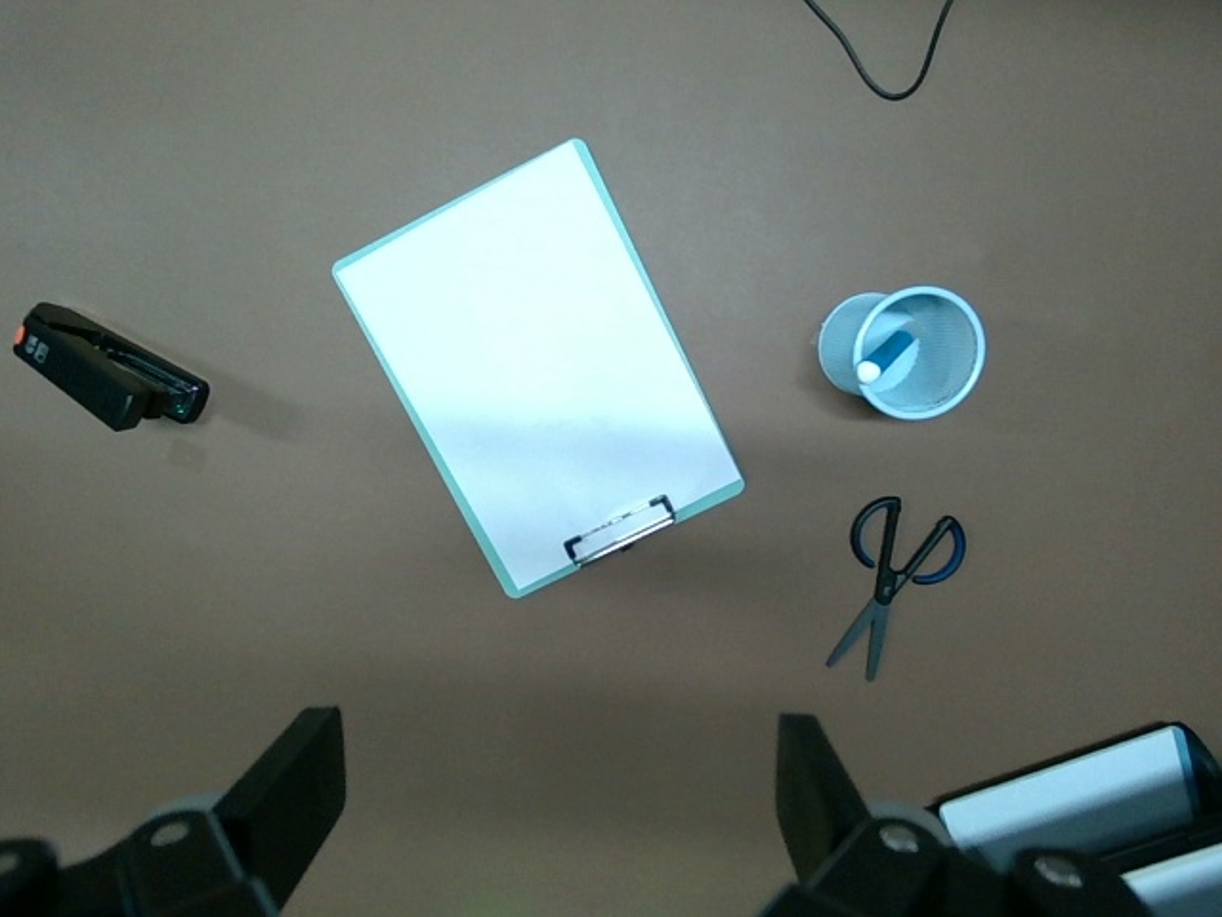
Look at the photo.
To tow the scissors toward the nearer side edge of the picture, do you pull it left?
no

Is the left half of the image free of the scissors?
yes

